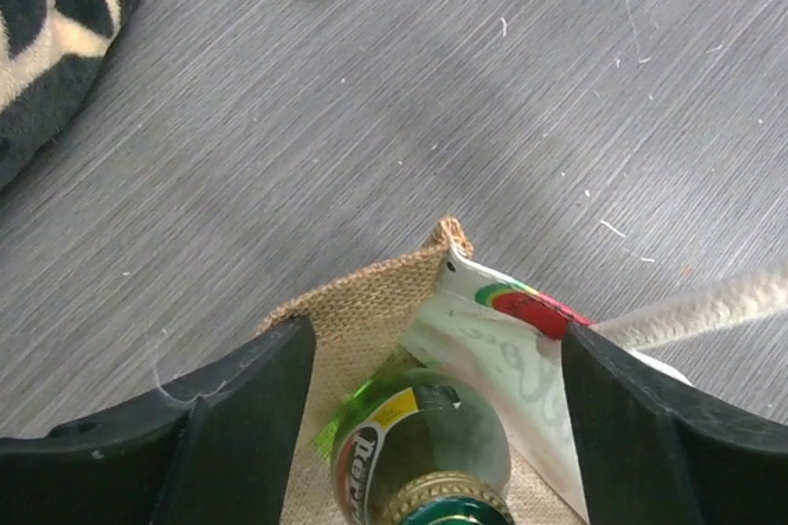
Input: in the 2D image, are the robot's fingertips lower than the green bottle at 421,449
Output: No.
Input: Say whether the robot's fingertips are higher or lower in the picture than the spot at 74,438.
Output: The robot's fingertips are higher in the picture.
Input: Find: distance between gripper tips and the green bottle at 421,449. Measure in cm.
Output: 3.3 cm from the fingertips.
